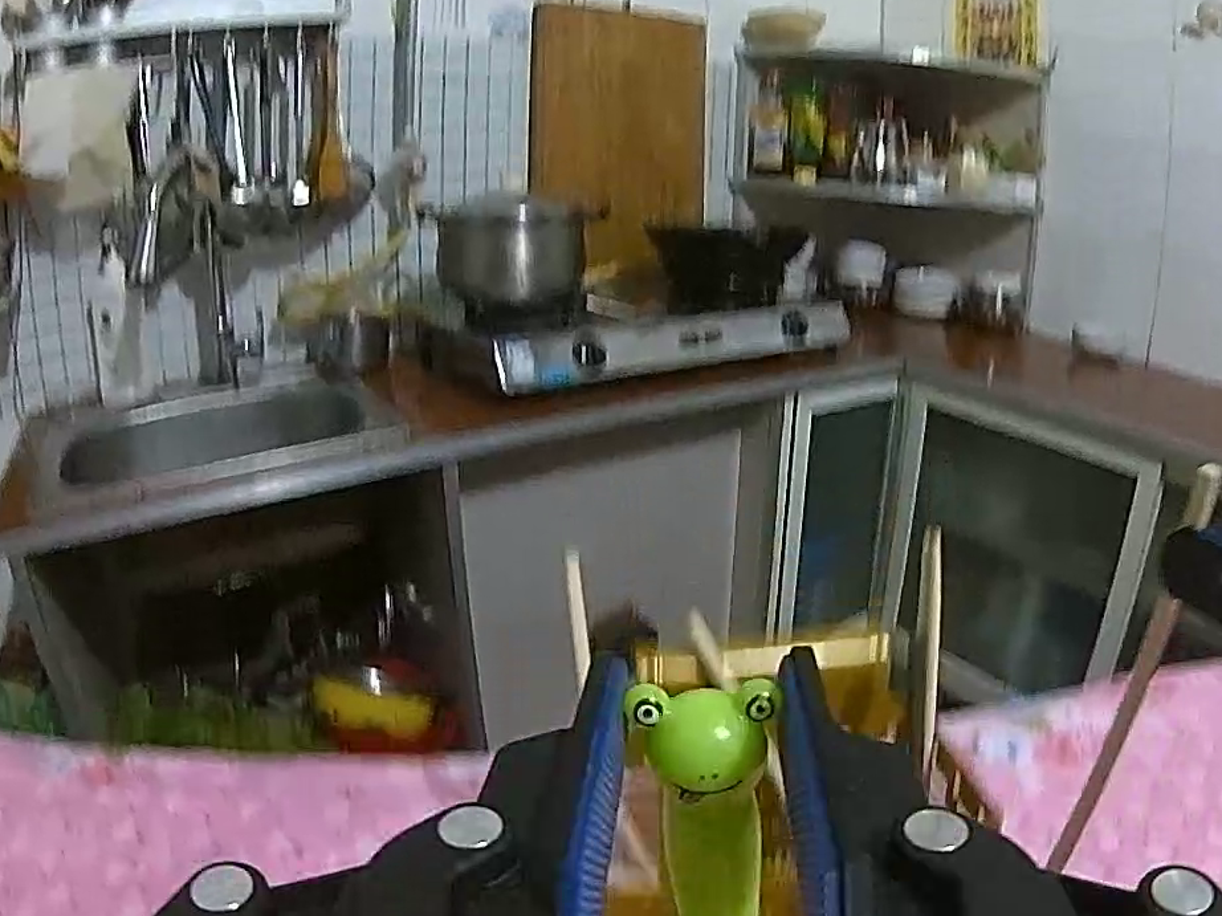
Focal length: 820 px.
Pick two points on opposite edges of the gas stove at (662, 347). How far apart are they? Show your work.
Real size ~ 72.4 cm
Edge pixels: (421, 345), (828, 349)
Apparent size = sqrt((828 - 421)**2 + (349 - 345)**2) = 407 px
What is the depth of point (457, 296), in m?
1.253
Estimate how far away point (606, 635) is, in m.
1.370
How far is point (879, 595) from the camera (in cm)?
170.3
